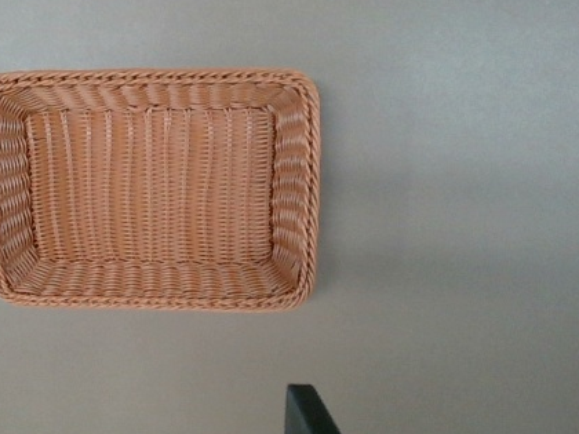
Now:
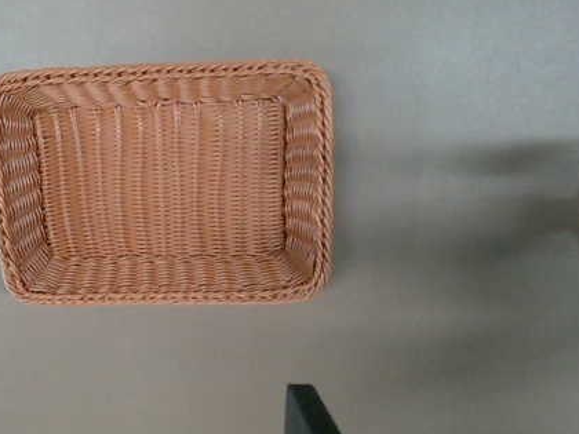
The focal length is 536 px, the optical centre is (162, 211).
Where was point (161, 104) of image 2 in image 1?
[152, 109]
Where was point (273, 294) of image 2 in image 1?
[257, 302]
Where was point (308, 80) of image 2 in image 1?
[296, 90]
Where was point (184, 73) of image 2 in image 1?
[173, 79]
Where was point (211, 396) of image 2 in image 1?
[194, 403]
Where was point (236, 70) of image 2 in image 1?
[225, 78]
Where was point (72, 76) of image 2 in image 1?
[63, 78]
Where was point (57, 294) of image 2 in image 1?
[41, 295]
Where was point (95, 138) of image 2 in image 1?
[85, 141]
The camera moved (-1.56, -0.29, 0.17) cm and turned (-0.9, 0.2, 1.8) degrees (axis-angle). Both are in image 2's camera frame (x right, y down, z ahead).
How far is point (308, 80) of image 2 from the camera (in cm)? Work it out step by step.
Match in image 1: (296, 90)
Lens distortion: small
Corrected for the turn = (296, 90) rotated by (0.9, -0.2, -1.8) degrees = (291, 77)
Shift in x = 291 - 308 = -17 px
Pixels from centre = 291 - 162 = 129 px
Depth = (focal length × move right - pixels from centre × move ahead) / shift = (536 × (-1.56) - 129 × 0.17) / (-17) = (-836.16 - 21.93) / (-17) = -858.09 / (-17) = 50.5 cm
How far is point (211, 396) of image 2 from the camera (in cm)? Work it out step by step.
Match in image 1: (194, 403)
Lens distortion: small
Corrected for the turn = (194, 403) rotated by (0.9, -0.2, -1.8) degrees = (198, 392)
Shift in x = 198 - 211 = -13 px
Pixels from centre = 198 - 162 = 36 px
Depth = (focal length × move right - pixels from centre × move ahead) / shift = (536 × (-1.56) - 36 × 0.17) / (-13) = (-836.16 - 6.12) / (-13) = -842.28 / (-13) = 64.8 cm
